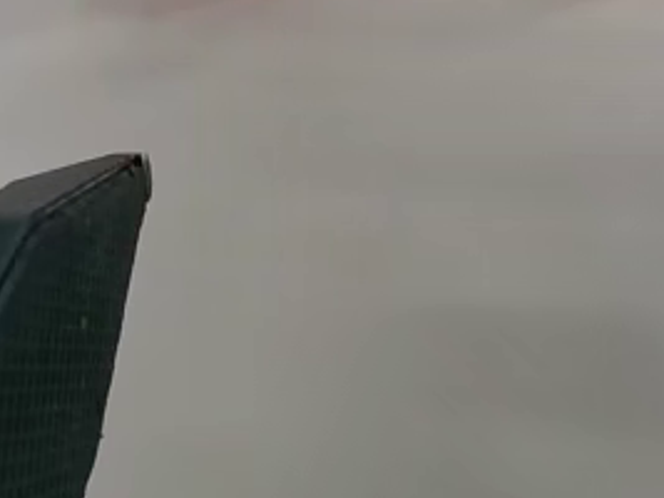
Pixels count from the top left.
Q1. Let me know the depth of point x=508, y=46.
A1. Roughly 20.9 centimetres

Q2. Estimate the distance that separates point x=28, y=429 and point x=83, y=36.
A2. Roughly 15.6 centimetres

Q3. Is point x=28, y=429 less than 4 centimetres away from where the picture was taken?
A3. Nope

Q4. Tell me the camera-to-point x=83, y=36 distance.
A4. Roughly 21.5 centimetres

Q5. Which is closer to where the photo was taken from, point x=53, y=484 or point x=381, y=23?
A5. Point x=53, y=484

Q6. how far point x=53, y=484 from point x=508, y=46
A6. Roughly 15.6 centimetres

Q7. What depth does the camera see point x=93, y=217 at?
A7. Roughly 8.8 centimetres

